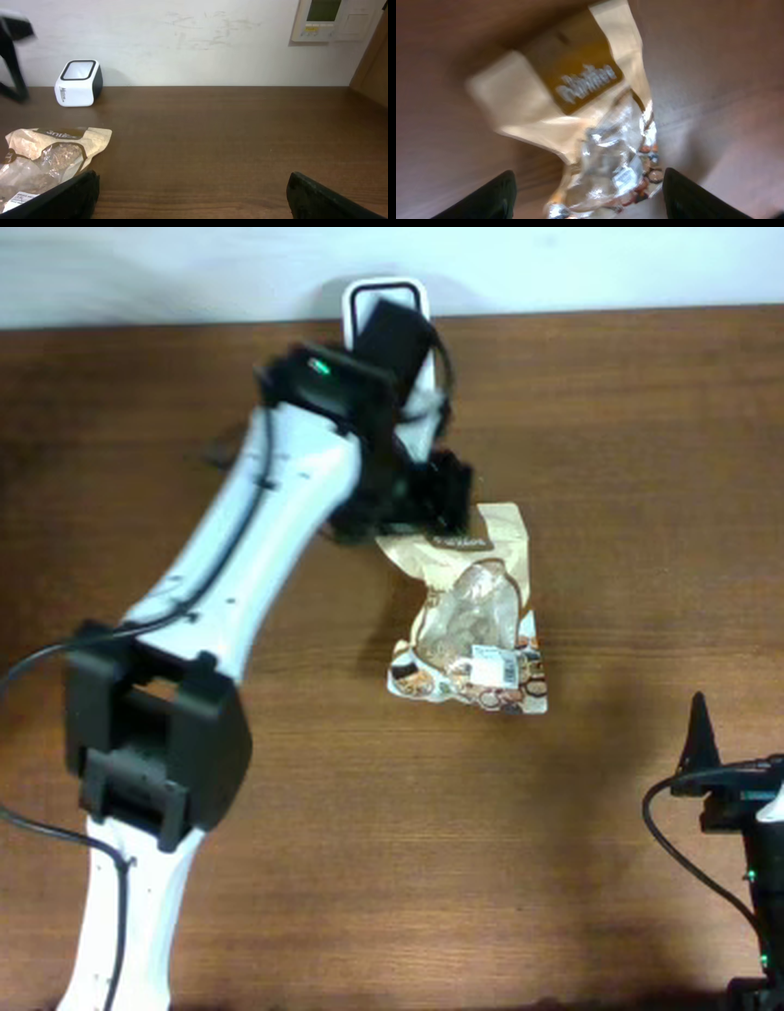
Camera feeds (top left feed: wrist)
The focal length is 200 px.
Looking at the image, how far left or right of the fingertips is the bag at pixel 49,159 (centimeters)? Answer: 21.6 centimeters left.
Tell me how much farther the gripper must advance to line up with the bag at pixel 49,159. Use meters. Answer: ~0.162 meters.
